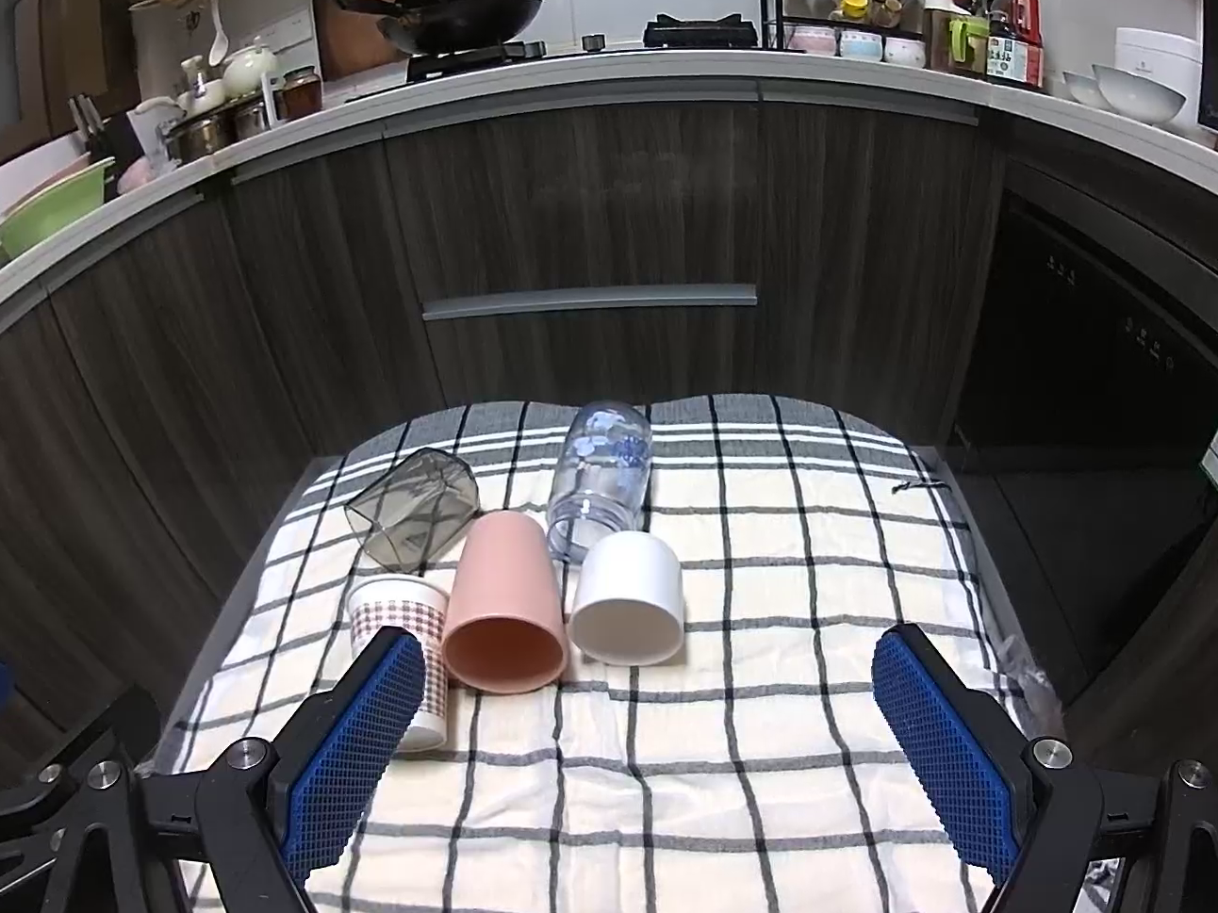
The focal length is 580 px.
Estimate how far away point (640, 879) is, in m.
0.245
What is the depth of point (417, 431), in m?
0.567
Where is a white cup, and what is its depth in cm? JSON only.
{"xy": [631, 614], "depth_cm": 32.0}
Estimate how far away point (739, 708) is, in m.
0.324
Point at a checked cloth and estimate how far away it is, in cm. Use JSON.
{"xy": [699, 849], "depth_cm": 25.7}
